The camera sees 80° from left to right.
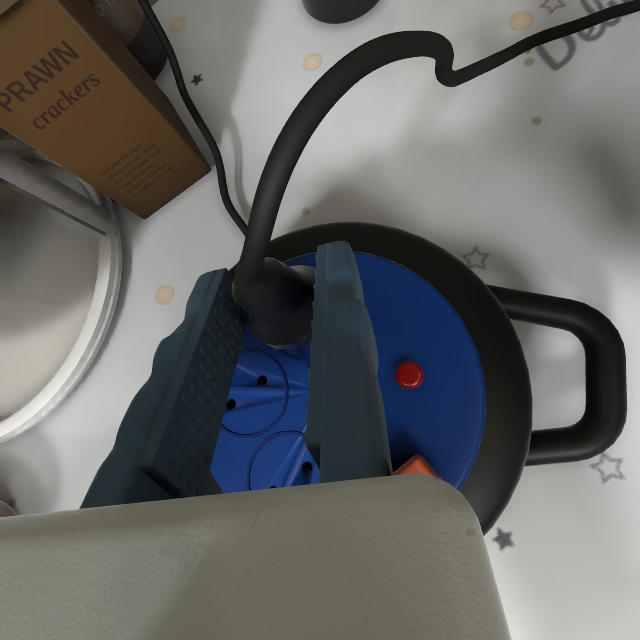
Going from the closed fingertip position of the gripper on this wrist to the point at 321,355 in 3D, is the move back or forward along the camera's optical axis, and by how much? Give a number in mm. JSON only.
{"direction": "back", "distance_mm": 47}

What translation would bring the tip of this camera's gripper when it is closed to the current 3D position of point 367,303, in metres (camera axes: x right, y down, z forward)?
(0.021, 0.010, 0.039)

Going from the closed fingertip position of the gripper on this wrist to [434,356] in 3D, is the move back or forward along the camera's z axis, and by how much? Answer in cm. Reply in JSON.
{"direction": "forward", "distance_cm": 2.8}

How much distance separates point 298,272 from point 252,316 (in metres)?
0.021

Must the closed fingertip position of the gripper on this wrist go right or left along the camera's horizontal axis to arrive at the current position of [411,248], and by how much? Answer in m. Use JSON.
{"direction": "right", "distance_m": 0.043}

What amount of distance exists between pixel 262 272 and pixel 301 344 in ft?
0.145

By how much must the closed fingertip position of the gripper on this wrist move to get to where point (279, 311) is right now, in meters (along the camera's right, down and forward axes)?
(-0.014, 0.015, -0.015)

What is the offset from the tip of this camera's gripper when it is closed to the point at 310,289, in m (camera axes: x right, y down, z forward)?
(-0.005, 0.007, -0.005)

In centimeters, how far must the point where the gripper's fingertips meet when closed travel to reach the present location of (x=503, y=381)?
9.2

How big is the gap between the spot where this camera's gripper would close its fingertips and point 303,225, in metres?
0.151

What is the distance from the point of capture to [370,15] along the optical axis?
11.67 inches

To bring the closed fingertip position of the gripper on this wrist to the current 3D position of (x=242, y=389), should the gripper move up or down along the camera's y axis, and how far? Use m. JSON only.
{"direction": "down", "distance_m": 0.051}

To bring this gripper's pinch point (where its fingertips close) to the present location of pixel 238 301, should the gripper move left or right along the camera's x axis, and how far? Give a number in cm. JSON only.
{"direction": "left", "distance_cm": 2.6}

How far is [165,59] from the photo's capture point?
33.1 centimetres

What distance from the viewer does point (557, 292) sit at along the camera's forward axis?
0.751ft

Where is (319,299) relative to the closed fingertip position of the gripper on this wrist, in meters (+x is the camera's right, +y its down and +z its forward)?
(-0.001, 0.012, -0.030)

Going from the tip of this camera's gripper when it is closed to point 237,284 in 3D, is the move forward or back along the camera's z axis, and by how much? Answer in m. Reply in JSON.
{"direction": "back", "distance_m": 0.027}

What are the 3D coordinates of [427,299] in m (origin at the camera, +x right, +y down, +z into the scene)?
(0.048, -0.009, 0.169)

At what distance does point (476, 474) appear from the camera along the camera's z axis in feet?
0.510

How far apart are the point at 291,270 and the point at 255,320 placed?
0.022 m
